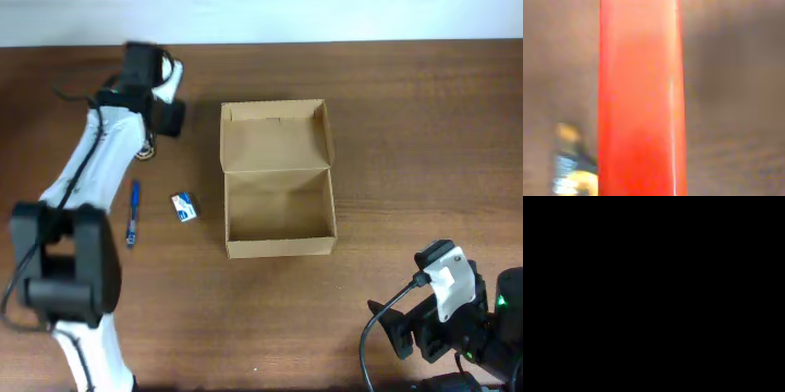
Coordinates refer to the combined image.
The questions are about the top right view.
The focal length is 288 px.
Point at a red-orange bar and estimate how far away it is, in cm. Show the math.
Pixel: (638, 121)
Edges: (598, 125), (684, 125)
Apparent size = 684 - 598 = 86 px
Actual size ≈ 2.1 cm
Depth = focal length × actual size / apparent size = 288 × 2.1 / 86 = 7.0 cm
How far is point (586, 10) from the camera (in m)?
0.218
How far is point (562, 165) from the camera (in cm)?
19.3
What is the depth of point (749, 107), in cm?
19.4
